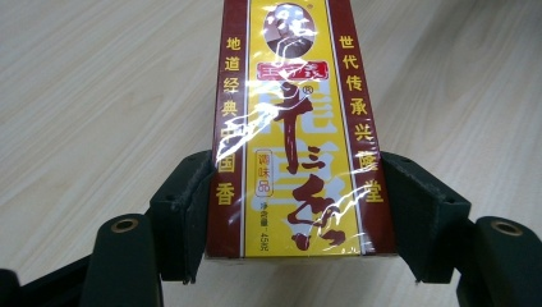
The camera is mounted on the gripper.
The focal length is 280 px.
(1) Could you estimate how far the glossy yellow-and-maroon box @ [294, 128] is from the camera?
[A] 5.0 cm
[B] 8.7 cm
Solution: B
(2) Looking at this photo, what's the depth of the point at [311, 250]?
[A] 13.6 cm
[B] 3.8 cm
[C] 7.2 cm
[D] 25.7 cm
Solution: C
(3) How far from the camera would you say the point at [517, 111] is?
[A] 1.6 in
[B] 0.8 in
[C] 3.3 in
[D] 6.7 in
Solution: D
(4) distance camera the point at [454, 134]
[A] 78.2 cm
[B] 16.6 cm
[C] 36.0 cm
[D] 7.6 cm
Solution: B
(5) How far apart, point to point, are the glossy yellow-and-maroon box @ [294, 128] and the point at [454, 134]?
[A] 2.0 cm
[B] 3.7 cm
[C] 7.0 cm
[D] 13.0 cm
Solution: D
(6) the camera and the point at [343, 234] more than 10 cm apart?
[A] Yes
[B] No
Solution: B
